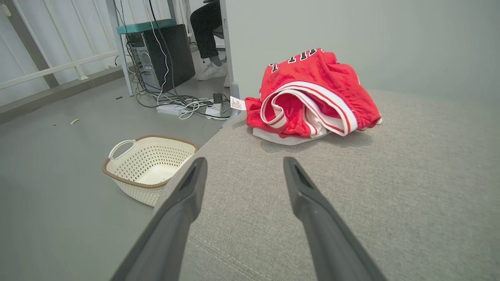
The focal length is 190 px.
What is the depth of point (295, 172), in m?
0.090
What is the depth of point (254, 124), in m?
0.301
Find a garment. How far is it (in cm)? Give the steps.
Location: (312, 97)
Endpoints: (247, 118), (359, 82)
Span in pixels = √((359 − 247)² + (118 − 82)²) = 118 px
Physical span ≈ 16.7 cm
Distance = focal length × physical span / span in pixels = 190 × 16.7 / 118 = 26.9 cm
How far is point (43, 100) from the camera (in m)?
1.422
